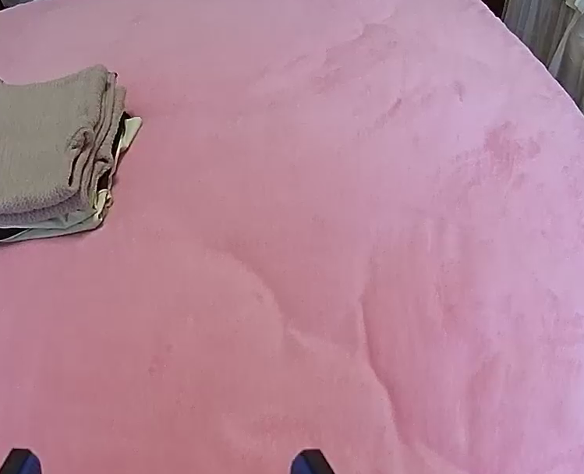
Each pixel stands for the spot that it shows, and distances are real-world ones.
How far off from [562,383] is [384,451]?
21.0 centimetres

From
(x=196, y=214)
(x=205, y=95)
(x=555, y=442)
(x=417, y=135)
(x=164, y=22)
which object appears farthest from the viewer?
(x=164, y=22)

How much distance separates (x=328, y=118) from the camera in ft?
2.31

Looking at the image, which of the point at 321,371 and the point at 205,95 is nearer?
the point at 321,371

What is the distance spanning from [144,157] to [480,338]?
1.662 ft

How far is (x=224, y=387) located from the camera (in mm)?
441

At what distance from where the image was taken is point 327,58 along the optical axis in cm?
83.4

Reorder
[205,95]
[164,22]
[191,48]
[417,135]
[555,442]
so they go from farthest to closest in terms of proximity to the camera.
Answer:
1. [164,22]
2. [191,48]
3. [205,95]
4. [417,135]
5. [555,442]

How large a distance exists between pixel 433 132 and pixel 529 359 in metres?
0.36

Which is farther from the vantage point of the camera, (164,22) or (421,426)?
(164,22)

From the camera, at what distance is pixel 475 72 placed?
2.605 ft

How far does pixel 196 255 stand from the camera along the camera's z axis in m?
0.55

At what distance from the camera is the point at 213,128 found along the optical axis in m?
0.71

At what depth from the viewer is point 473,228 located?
1.827 ft

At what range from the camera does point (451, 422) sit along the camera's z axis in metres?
0.41

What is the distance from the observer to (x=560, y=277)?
1.669 ft

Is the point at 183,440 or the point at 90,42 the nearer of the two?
the point at 183,440

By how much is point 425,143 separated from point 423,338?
307 mm

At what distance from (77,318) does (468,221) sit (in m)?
0.48

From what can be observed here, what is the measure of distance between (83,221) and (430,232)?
430mm

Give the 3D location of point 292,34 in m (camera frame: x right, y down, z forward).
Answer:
(0.023, -0.412, 0.914)

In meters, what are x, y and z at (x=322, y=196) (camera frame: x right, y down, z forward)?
(0.039, -0.051, 0.598)

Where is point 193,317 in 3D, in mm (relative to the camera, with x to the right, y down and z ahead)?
(-104, 86, 493)
